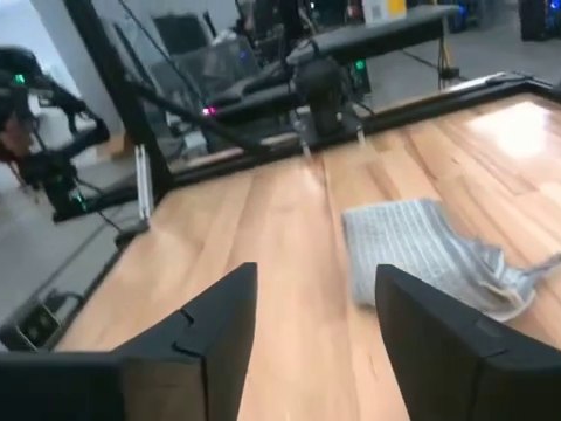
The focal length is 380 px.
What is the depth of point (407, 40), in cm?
99.6
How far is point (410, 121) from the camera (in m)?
0.740
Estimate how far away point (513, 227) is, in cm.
37.2
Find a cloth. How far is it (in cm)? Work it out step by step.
Location: (401, 234)
Endpoints: (347, 246), (549, 270)
Size in pixels = sqrt((549 - 347)^2 + (270 - 246)^2) = 203 px
Real size: about 16.6 cm
Depth = focal length * real size / size in pixels = 380 * 16.6 / 203 = 31.1 cm
